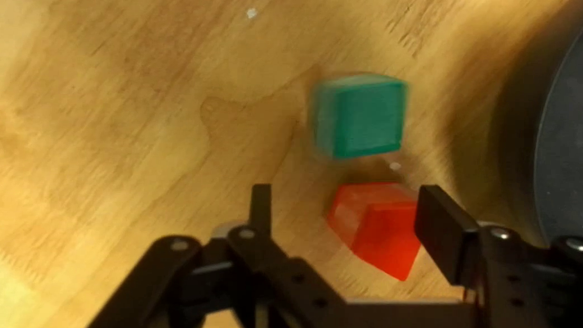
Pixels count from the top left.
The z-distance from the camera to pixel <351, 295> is 22.8 cm.
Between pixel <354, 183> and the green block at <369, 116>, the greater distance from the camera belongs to pixel <354, 183>.
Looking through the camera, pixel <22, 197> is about 20.4 cm away.
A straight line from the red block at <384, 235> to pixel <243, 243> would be 8.3 cm long.
